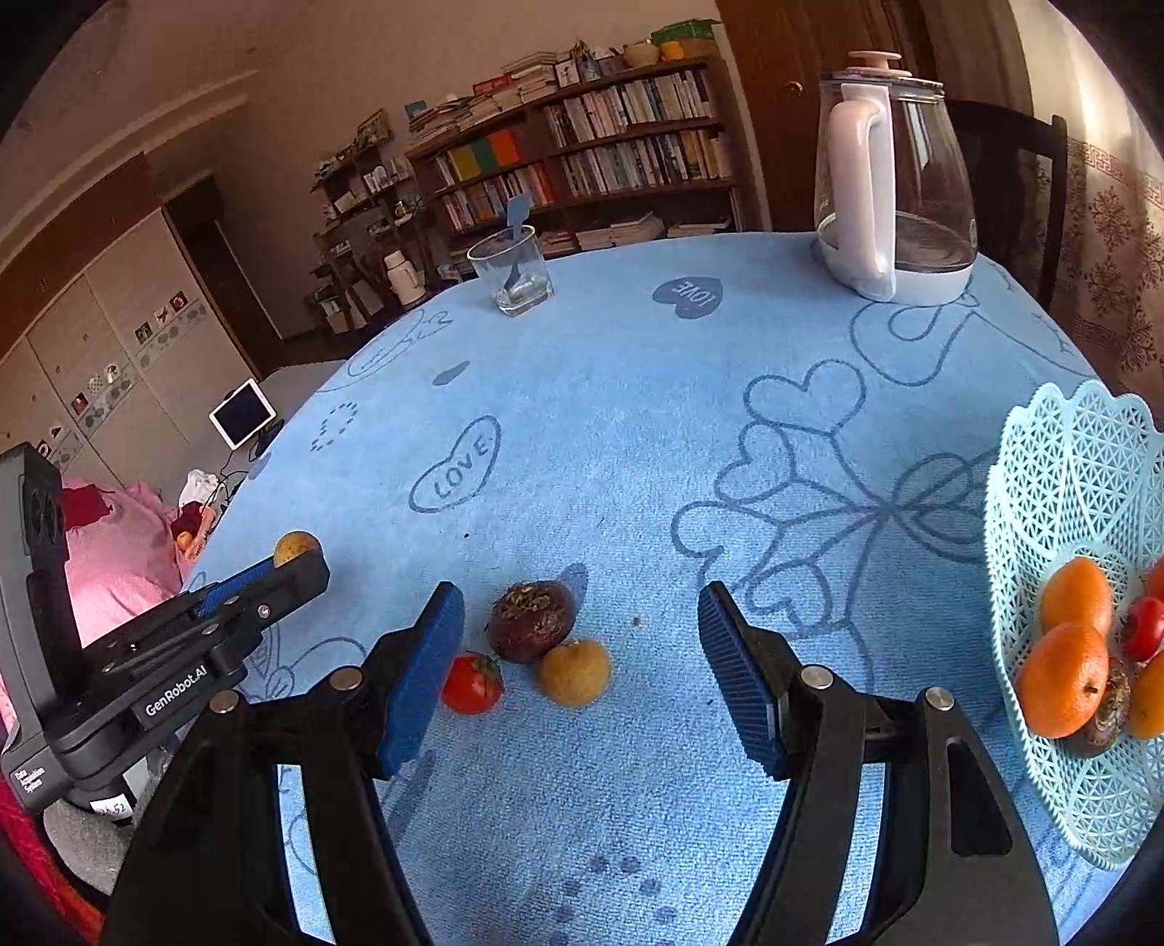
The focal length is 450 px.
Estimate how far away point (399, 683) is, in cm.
7.6
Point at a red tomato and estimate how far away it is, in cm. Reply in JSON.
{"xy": [474, 685], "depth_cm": 16.1}
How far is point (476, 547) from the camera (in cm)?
23.7
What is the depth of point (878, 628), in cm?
13.9
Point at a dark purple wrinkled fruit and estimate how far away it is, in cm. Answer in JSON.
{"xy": [531, 618], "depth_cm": 16.4}
